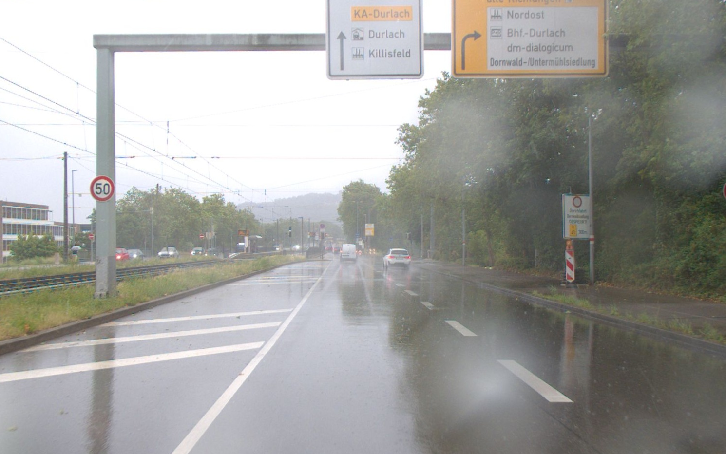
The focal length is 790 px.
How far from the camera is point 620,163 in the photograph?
29156mm

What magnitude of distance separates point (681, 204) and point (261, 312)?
16554 mm

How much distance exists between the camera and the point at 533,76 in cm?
1838

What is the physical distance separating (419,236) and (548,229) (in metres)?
19.6

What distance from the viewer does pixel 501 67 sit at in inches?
721

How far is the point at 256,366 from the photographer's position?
10.2 meters

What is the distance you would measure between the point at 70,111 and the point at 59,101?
319mm

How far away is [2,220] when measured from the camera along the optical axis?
705 inches

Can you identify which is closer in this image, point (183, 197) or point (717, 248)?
point (183, 197)

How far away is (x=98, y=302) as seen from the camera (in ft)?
52.6

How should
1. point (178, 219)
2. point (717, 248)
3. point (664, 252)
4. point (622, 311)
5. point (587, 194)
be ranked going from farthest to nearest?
point (587, 194) → point (664, 252) → point (717, 248) → point (178, 219) → point (622, 311)

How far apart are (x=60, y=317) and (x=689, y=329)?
10962 millimetres

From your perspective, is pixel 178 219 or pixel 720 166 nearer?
pixel 178 219

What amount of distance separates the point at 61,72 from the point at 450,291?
10197mm

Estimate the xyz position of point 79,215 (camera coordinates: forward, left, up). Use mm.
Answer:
(18498, 6644, 259)

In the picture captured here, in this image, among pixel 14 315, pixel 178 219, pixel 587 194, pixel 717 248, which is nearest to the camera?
pixel 14 315

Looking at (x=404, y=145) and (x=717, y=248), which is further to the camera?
(x=717, y=248)

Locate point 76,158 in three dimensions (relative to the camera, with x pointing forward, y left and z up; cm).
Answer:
(1843, 668, 152)

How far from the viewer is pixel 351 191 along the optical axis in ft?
61.3

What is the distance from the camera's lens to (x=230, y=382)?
9013 mm

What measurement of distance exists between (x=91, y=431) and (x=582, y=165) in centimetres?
2203

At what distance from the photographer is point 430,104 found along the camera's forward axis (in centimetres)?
1861

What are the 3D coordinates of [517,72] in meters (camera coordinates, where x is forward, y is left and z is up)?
(18.35, -3.59, 3.42)
